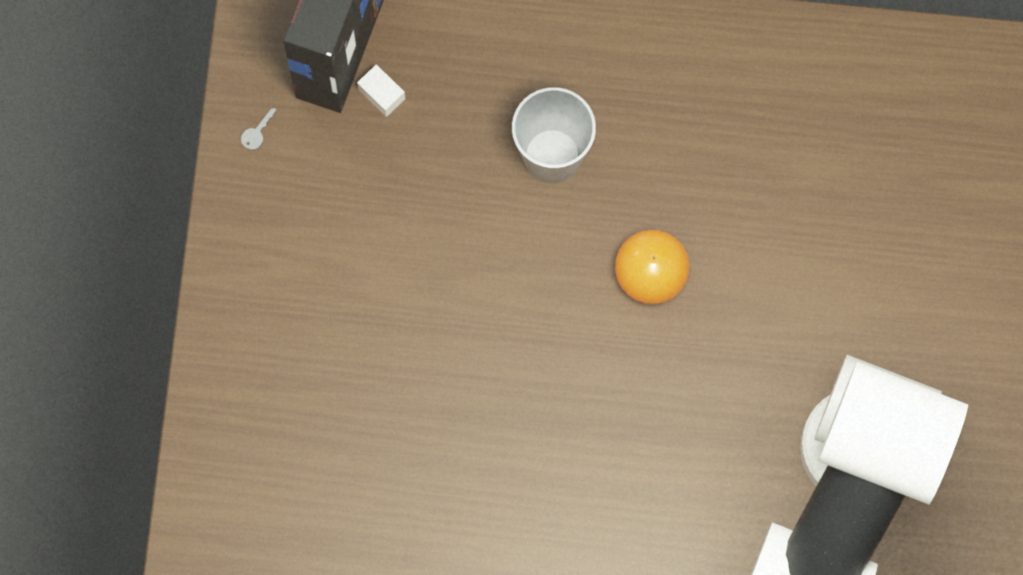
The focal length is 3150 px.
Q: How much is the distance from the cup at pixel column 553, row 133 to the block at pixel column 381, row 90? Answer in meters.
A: It's about 0.20m.
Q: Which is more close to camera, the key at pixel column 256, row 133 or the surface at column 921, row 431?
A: Should be the surface at column 921, row 431.
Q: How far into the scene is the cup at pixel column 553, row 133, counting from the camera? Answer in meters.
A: It's roughly 3.56m from the lens.
